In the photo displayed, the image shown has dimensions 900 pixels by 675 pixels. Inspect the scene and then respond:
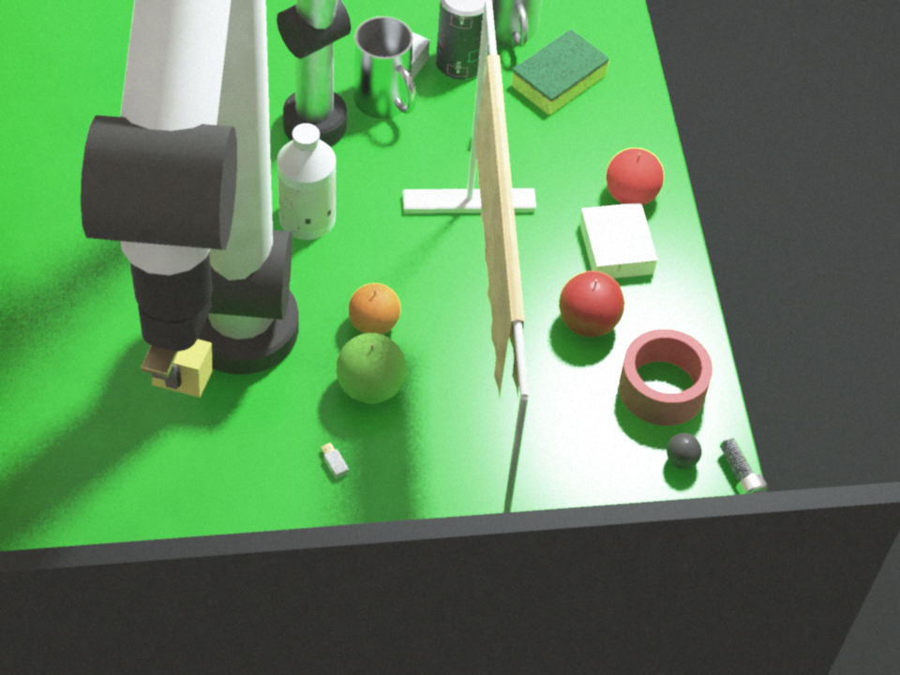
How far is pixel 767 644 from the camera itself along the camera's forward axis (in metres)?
1.857

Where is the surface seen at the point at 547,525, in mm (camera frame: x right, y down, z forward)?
(83, 161, 1615)

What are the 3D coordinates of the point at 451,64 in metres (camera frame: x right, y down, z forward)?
(0.002, -0.346, 2.390)

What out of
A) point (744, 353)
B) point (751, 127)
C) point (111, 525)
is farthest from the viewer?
point (751, 127)

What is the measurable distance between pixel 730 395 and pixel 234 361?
0.564m

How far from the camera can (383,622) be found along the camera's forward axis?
1.721 m

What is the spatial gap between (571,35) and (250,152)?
26.69 inches

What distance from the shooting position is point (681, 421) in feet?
6.967

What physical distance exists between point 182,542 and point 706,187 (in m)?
1.741

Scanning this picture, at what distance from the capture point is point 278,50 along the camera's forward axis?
2429 millimetres

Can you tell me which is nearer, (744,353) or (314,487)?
(314,487)

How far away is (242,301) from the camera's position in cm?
204.6

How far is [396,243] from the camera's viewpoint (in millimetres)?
2256

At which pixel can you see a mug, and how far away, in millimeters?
(516, 21), 2417 millimeters

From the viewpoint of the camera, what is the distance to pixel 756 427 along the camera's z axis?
287.4 centimetres

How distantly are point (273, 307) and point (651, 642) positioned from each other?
1.820 feet

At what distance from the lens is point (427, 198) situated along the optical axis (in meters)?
2.283

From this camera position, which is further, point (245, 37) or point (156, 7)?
point (245, 37)
